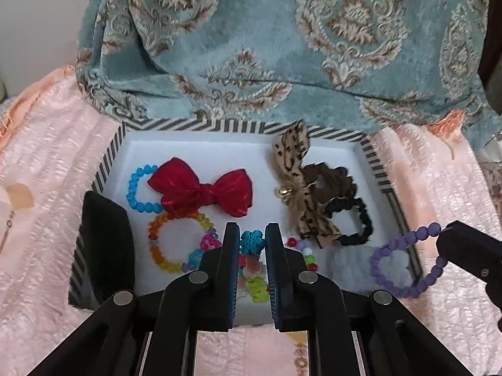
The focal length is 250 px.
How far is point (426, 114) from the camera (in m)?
0.411
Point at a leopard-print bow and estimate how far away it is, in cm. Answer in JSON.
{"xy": [309, 222], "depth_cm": 23.9}
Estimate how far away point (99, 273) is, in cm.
15.7
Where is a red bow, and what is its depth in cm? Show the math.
Pixel: (175, 179)
Edge pixels: (150, 186), (252, 188)
Size in pixels = sqrt((252 - 150)**2 + (188 - 186)**2) = 102 px
Physical size ~ 10.7 cm
Depth = focal length * physical size / size in pixels = 250 * 10.7 / 102 = 26.2 cm
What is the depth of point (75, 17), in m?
0.315
